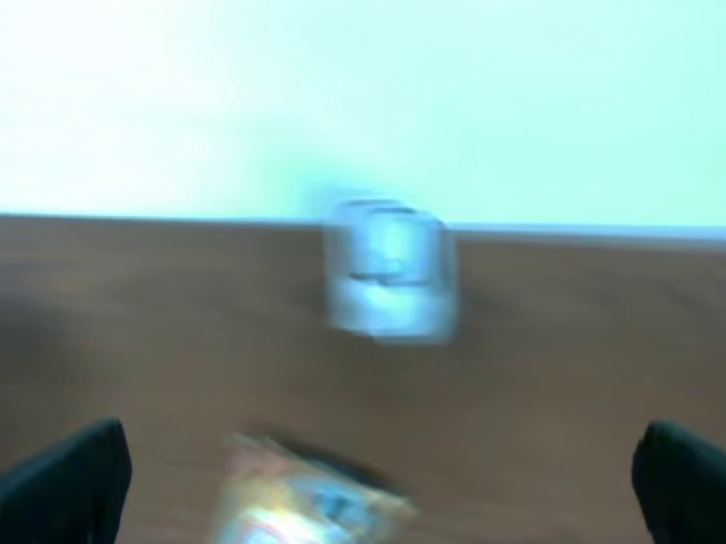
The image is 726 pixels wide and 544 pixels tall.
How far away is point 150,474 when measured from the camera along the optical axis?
1.529 feet

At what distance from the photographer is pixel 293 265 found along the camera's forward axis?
0.603 meters

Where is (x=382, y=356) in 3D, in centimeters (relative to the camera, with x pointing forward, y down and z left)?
(54.6, 8.7, -2.0)

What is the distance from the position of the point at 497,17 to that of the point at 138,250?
44.5 cm

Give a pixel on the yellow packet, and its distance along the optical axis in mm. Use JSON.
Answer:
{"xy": [307, 500], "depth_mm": 440}

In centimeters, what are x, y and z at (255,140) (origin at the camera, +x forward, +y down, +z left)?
(53.5, -13.3, 10.8)

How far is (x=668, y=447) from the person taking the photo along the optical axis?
0.083 meters

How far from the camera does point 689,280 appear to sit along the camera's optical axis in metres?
0.631

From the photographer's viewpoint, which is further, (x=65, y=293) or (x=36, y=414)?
(x=65, y=293)

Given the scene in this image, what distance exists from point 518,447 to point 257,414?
250 millimetres

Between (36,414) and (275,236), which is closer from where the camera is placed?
(36,414)

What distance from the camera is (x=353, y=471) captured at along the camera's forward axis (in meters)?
0.478

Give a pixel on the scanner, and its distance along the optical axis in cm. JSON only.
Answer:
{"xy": [392, 268], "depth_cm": 52.5}

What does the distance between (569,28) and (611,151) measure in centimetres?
16.4

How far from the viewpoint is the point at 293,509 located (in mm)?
430

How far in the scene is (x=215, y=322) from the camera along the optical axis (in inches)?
21.89

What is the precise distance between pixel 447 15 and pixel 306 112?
15.8 centimetres

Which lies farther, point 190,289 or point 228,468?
point 190,289

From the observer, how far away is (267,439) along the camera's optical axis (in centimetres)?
49.0
